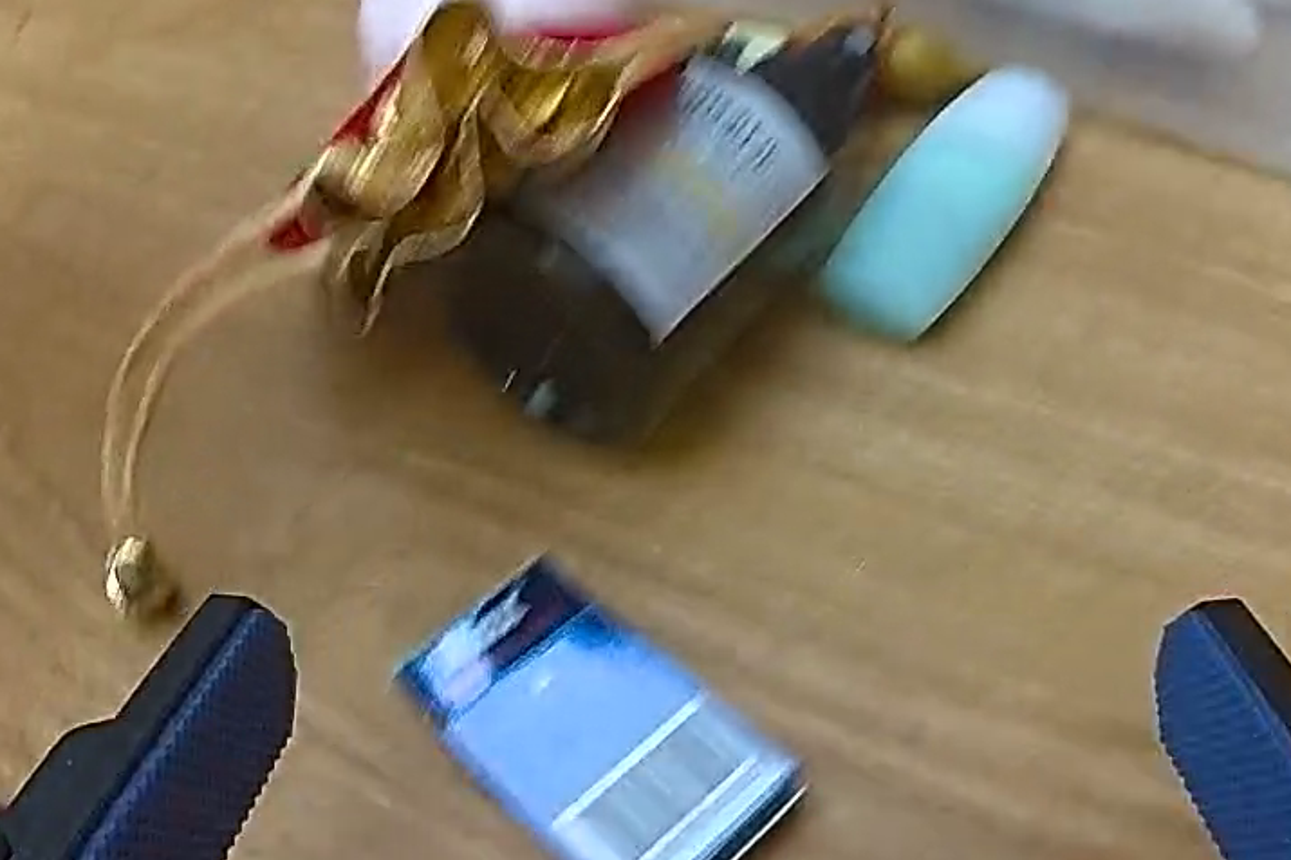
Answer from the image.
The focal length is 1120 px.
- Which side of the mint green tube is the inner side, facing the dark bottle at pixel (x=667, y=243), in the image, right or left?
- left
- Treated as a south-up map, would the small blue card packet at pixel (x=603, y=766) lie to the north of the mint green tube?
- yes
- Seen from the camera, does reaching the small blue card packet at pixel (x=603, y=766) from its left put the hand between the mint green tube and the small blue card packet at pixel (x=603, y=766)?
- no
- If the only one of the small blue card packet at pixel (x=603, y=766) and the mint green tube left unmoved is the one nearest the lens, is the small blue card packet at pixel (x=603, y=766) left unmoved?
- yes
